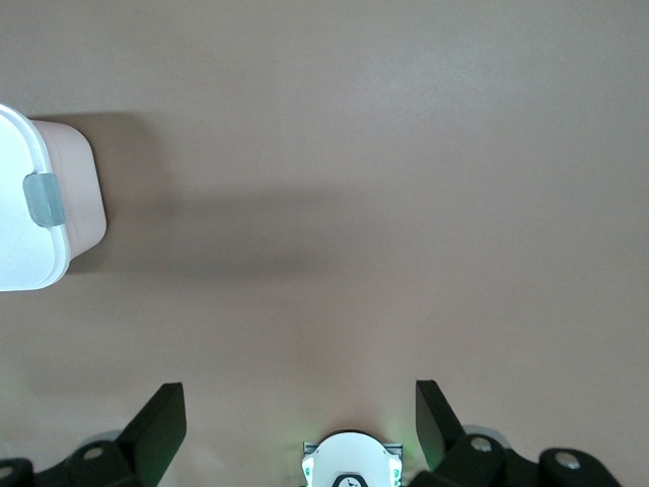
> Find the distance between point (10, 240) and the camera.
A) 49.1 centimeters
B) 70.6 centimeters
A)
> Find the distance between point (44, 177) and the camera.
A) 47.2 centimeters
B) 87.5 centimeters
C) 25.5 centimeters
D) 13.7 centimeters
A)
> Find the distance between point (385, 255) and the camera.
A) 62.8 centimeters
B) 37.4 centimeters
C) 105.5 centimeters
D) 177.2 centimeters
A)
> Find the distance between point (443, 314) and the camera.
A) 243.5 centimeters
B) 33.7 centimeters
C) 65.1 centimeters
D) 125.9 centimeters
C)
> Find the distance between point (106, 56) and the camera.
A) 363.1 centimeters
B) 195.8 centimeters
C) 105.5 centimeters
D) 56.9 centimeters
D)
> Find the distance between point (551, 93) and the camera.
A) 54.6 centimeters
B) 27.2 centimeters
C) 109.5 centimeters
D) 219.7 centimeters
A)
